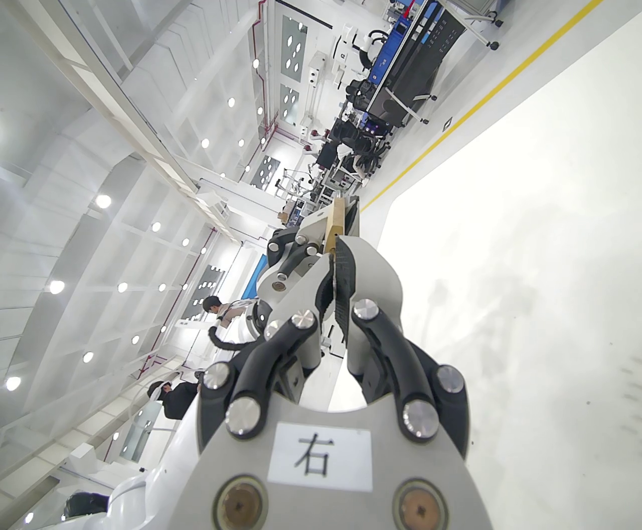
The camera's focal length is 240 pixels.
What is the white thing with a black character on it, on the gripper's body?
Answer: It is a label marked with the character 右, which means "right".
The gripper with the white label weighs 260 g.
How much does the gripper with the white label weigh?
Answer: 260 g
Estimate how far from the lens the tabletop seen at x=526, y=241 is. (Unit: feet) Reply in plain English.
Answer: The range from the camera to the tabletop seen at x=526, y=241 is 0.7 ft.
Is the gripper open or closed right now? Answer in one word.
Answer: Closed
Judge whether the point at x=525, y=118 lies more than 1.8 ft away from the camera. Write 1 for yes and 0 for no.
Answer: 0
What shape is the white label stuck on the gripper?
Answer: Rectangular
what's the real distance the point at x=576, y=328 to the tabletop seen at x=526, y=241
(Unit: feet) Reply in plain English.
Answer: Between the point at x=576, y=328 and the tabletop seen at x=526, y=241, the distance is 0.3 ft.
